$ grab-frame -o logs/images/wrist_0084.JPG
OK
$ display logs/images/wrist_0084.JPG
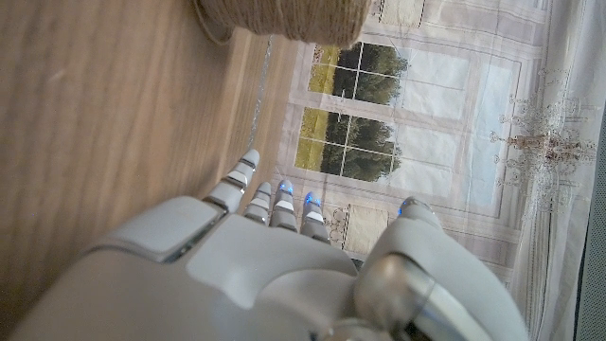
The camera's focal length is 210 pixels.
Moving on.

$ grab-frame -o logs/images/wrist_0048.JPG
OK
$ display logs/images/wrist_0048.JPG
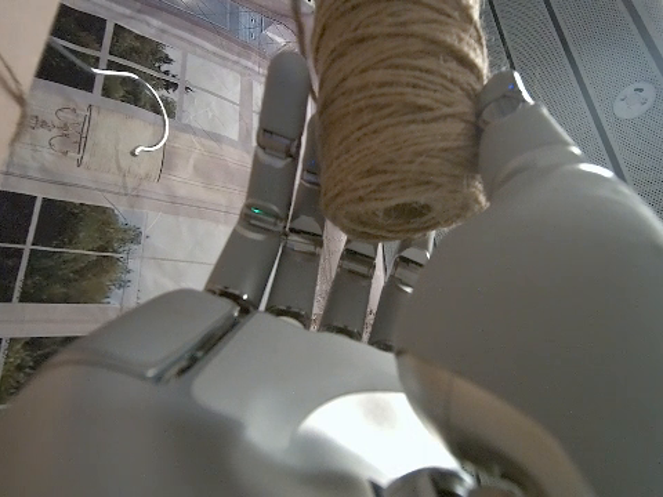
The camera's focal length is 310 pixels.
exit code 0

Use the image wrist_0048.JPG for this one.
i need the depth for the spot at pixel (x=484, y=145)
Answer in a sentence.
The camera is separated from the spot at pixel (x=484, y=145) by 85 millimetres.
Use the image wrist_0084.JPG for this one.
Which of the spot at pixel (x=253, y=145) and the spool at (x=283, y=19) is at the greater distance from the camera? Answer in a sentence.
Comparing the spot at pixel (x=253, y=145) with the spool at (x=283, y=19), the object at greater depth is the spot at pixel (x=253, y=145).
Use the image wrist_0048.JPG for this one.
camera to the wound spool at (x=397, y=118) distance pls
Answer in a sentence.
Measured from the camera, the wound spool at (x=397, y=118) is 90 millimetres away.
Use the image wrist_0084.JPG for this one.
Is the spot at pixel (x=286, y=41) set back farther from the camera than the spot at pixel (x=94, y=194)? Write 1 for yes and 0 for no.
1
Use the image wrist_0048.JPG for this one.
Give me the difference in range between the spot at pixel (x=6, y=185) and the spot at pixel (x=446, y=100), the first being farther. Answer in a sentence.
The offset in depth of the spot at pixel (x=6, y=185) relative to the spot at pixel (x=446, y=100) is 405 millimetres.
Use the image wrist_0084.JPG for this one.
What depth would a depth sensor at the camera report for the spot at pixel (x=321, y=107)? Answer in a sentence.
In camera coordinates, the spot at pixel (x=321, y=107) has a depth of 561 millimetres.
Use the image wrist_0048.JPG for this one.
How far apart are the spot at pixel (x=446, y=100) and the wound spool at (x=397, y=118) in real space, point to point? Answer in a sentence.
Measured in 3D, the distance from the spot at pixel (x=446, y=100) to the wound spool at (x=397, y=118) is 16 millimetres.
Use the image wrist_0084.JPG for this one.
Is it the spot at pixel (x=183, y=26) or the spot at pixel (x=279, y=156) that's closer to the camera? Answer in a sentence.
Of the spot at pixel (x=183, y=26) and the spot at pixel (x=279, y=156), the shallower in depth is the spot at pixel (x=183, y=26).
